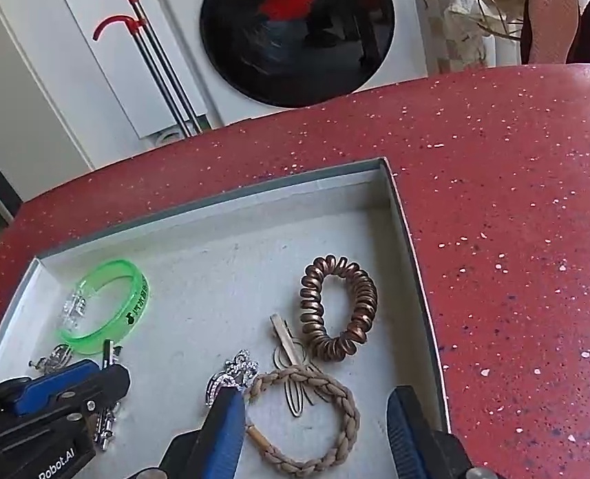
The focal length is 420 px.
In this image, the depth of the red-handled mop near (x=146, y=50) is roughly 84.9cm.
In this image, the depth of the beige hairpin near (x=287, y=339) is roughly 20.9cm.
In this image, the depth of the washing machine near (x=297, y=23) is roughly 99.8cm.
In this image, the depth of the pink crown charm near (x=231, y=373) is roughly 20.8cm.
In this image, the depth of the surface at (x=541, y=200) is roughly 23.9cm.
